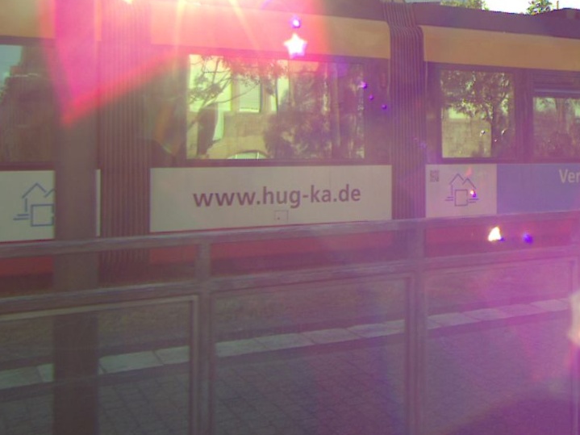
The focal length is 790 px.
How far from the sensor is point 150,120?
874 centimetres

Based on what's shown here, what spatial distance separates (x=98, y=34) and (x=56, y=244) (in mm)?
2061

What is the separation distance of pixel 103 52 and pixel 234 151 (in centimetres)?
169

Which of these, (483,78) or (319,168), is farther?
(483,78)

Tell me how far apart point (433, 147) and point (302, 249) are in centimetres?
214

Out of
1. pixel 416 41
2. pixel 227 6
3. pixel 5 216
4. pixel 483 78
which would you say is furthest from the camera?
pixel 483 78

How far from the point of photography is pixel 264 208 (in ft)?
30.2

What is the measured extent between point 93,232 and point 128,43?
1927mm

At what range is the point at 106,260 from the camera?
9846 millimetres

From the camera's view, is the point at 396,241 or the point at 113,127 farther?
the point at 396,241

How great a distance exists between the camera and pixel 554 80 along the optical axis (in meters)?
10.8

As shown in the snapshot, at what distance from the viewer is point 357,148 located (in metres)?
9.61

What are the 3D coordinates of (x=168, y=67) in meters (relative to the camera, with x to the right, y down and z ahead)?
(-1.29, -1.57, 8.75)

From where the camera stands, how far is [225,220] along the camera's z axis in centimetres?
904

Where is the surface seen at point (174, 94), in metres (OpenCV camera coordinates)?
(-1.23, -1.28, 8.78)

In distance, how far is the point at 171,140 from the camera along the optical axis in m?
8.80

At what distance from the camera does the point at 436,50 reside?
10068 millimetres

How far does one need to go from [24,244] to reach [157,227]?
128 cm

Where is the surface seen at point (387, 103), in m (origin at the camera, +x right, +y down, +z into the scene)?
(1.23, -1.37, 9.84)

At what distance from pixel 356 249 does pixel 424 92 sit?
2116 millimetres

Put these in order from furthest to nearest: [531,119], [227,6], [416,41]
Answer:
[531,119], [416,41], [227,6]

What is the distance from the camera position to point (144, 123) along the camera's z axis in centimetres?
871

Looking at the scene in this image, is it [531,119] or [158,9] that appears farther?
[531,119]
